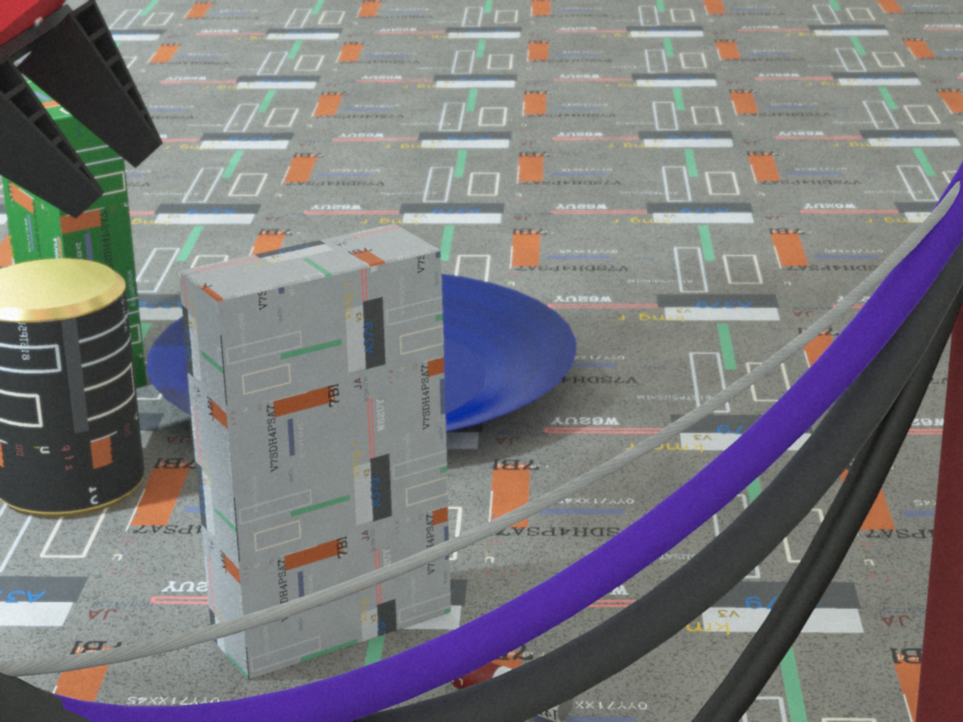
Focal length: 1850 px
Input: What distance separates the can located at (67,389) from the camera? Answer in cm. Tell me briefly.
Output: Approximately 87.3 cm.
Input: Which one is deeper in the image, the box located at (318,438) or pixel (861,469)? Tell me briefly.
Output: That's the box located at (318,438).
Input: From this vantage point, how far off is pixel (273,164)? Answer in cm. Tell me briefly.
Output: Estimated at 141.2 cm.
